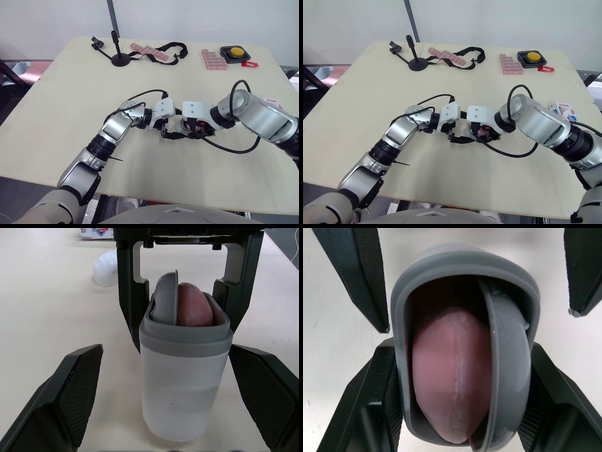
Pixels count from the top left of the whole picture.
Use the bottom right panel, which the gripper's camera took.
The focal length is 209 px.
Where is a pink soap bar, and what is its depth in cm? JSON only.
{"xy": [452, 378], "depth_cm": 5.5}
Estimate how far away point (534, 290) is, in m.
0.07
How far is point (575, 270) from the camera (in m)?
0.08
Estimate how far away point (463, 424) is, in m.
0.06
